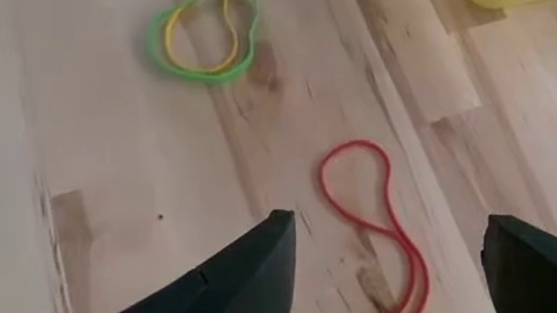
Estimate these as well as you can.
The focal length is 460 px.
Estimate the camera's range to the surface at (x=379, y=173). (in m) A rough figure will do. It's roughly 0.22 m from the lens.
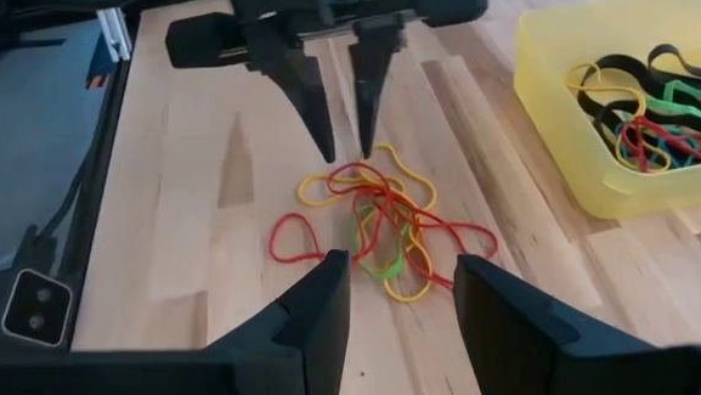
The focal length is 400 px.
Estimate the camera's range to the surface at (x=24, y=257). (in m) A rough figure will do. It's roughly 0.27 m from the lens.
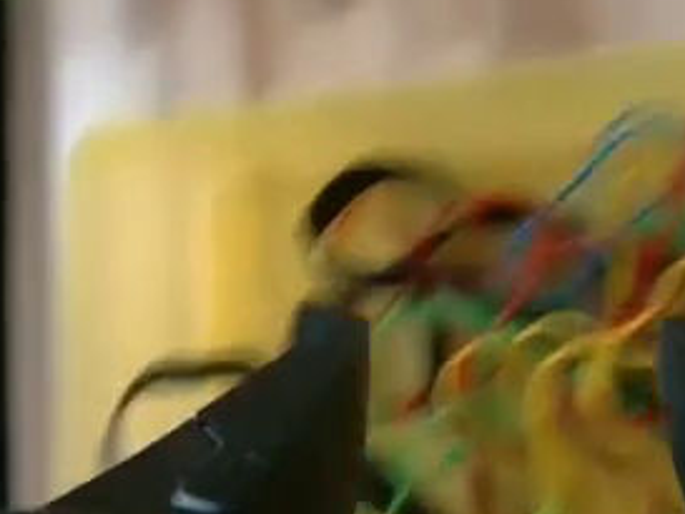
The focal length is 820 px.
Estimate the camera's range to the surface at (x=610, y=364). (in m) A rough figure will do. It's roughly 0.24 m from the lens.
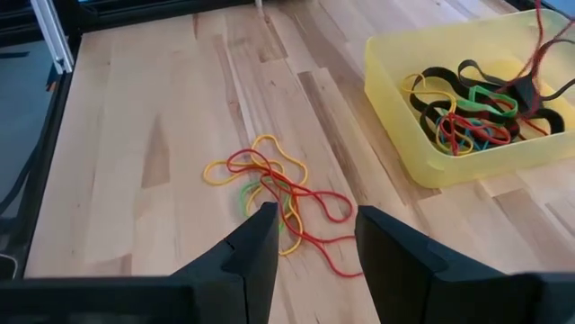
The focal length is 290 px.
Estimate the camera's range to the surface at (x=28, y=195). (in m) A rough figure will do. It's roughly 0.31 m from the lens.
